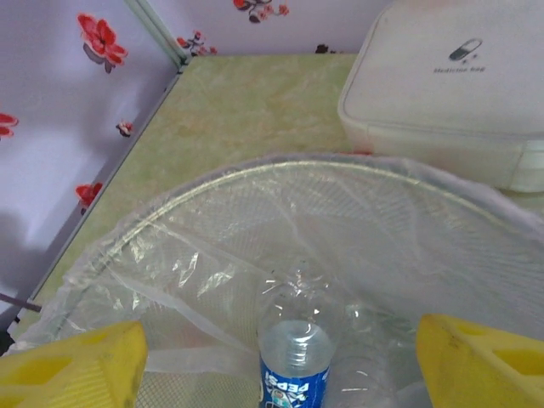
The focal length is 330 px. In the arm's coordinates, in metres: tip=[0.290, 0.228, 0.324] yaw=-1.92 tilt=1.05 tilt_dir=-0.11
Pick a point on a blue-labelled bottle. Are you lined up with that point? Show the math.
Blue-labelled bottle: at (298, 357)
Where the gripper would land if it went straight down: (390, 385)
Offset right in the picture ≈ -0.050 m
Offset up in the picture ≈ 0.016 m
Picture right, in the arm's axes = (cos(yaw), sin(yaw)) = (cos(-1.92), sin(-1.92)) = (-0.342, -0.940)
Picture up, in the arm's axes = (-sin(yaw), cos(yaw)) = (0.940, -0.342)
Move = offset right * picture right + offset up * picture up = -0.050 * (-0.342, -0.940) + 0.016 * (0.940, -0.342) = (0.032, 0.042) m
New position = tip + move = (0.290, 0.228) + (0.032, 0.042) = (0.322, 0.270) m
Distance to move = sqrt(0.032^2 + 0.042^2) = 0.053 m
Lined up (within 0.02 m)? 0.053 >= 0.02, so no
